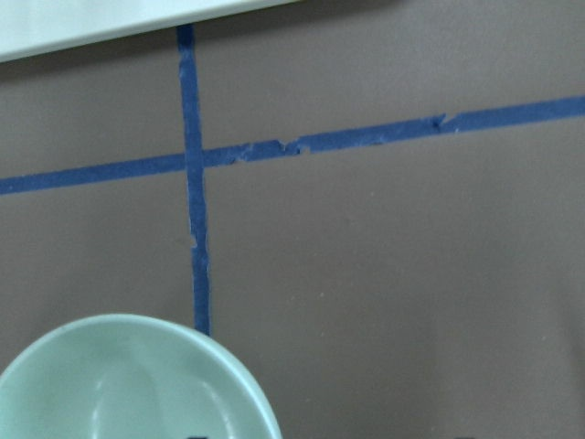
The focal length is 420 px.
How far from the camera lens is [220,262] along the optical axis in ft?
0.72

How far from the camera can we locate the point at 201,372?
19.9 cm

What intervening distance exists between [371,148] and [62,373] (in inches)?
7.10

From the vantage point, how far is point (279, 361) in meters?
0.21

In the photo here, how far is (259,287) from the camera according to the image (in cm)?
21.6

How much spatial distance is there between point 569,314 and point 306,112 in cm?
15.7

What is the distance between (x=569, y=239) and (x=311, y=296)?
123mm

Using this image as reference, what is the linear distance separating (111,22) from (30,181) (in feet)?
0.34

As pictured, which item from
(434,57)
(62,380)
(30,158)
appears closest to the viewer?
(62,380)

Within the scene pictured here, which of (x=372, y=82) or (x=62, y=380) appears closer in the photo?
(x=62, y=380)

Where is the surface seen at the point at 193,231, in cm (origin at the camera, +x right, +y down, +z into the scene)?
(-5.3, 0.7, 22.5)

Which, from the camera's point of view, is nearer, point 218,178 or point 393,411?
point 393,411

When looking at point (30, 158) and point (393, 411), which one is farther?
point (30, 158)

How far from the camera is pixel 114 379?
0.20 meters

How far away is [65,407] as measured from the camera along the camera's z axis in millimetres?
197

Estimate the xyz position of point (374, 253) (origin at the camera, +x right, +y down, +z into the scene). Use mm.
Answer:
(40, 18, 208)

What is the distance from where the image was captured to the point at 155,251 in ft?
0.75

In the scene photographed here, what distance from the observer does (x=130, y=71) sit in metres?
0.24

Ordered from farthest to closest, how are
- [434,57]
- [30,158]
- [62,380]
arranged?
1. [30,158]
2. [434,57]
3. [62,380]

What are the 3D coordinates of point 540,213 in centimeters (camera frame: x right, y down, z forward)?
(11.6, -0.2, 19.8)

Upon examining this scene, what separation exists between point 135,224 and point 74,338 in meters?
0.07

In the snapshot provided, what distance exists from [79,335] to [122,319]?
21 mm

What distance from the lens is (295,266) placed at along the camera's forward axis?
0.702 feet
